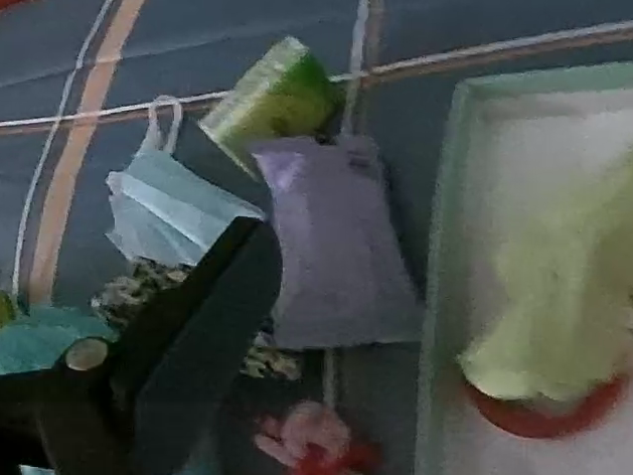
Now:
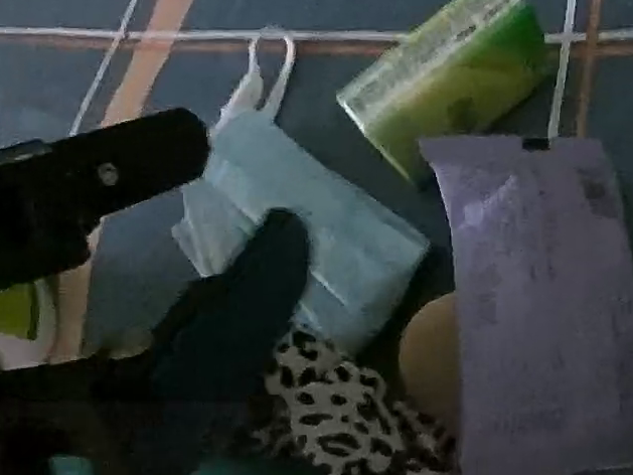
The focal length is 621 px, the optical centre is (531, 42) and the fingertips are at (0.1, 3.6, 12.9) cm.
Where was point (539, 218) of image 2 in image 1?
[315, 177]
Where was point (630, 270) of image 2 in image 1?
[384, 208]
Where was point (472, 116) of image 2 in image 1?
[290, 129]
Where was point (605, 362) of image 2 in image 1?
[364, 262]
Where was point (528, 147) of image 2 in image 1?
[320, 143]
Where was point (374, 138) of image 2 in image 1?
[235, 156]
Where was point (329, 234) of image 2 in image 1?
[203, 215]
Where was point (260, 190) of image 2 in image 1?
[162, 196]
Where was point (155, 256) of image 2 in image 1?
[99, 256]
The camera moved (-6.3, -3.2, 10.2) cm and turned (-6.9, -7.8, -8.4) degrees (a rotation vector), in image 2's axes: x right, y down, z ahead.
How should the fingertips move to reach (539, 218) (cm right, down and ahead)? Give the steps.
Same point in image 1: (315, 177)
Lens distortion: noticeable, but triangulation still works here
Corrected for the turn = (315, 177) rotated by (6.9, 7.8, 8.4) degrees = (397, 72)
Parallax in y = 72 - 218 = -146 px
Pixels from centre = 72 - 42 = 30 px
Depth = (focal length * move down - pixels from centre * move ahead) / parallax = (621 * (-3.2) - 30 * 10.2) / (-146) = (-1987.2 - 306) / (-146) = -2293.2 / (-146) = 15.7 cm
Right of the camera = (x - centre x) * depth / focal length = (539 - 531) * 15.7 / 621 = 0.2 cm
Down from the camera = (y - centre y) * depth / focal length = (218 - 42) * 15.7 / 621 = 4.4 cm
From the fingertips = (right, down, depth) - fingertips = (0.2, 4.4, 15.7) - (0.1, 3.6, 12.9) = (0.1, 0.8, 2.8) cm
Between the fingers? no
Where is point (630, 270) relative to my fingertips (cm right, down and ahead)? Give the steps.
Same point in image 1: (384, 208)
Lens distortion: too large to triangulate
Estimated depth: about 16.7 cm
Right of the camera: about 2.8 cm
Down from the camera: about 6.5 cm
From the fingertips = (right, down, depth) - fingertips = (2.8, 6.5, 16.7) - (0.1, 3.6, 12.9) = (2.7, 2.9, 3.8) cm
Between the fingers? no
